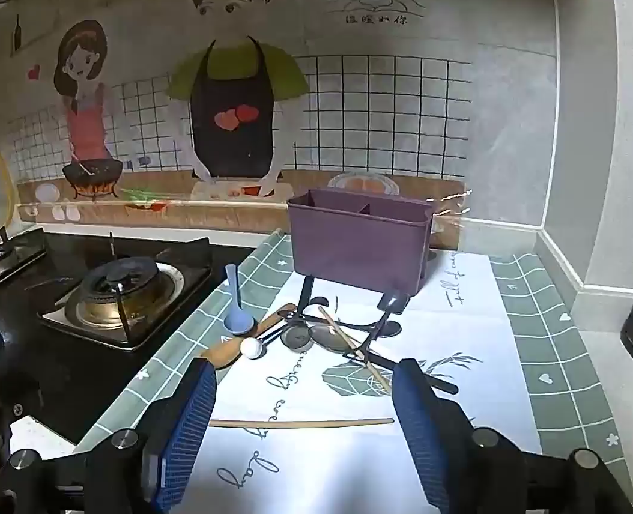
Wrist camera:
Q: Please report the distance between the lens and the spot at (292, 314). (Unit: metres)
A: 0.419
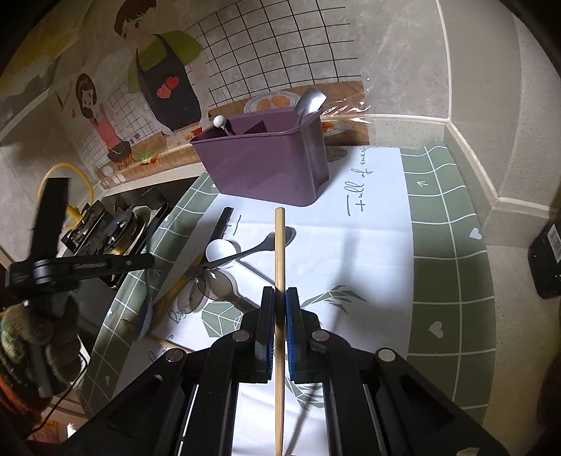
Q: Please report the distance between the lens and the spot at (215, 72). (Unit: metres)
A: 0.303
